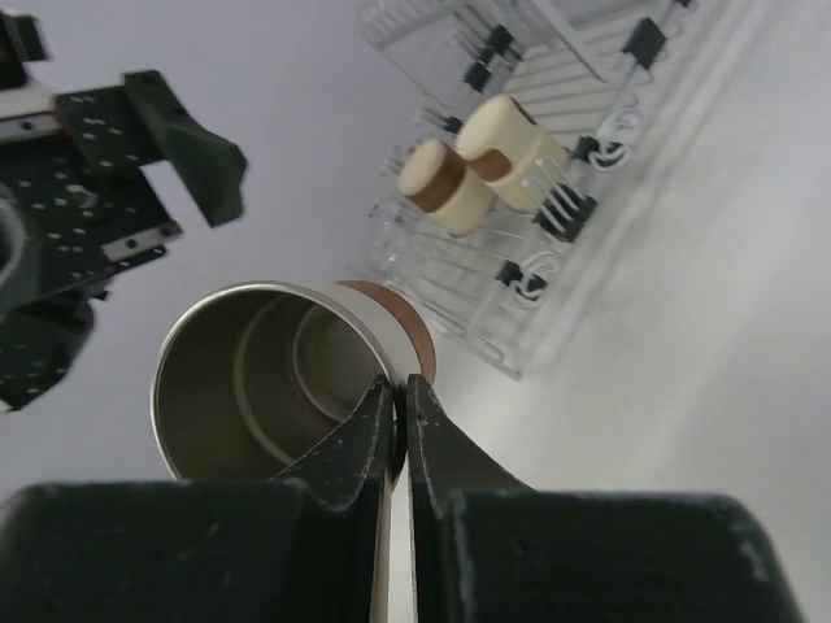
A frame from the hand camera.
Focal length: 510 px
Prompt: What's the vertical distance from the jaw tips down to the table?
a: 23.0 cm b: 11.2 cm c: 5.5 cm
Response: a

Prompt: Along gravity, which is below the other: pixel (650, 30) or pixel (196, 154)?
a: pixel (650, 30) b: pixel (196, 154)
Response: a

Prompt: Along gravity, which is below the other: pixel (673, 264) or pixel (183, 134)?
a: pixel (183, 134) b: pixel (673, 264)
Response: b

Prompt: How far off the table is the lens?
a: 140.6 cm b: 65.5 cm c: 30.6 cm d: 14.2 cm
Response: c

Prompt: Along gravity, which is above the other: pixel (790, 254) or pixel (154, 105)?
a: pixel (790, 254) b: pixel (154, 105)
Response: b

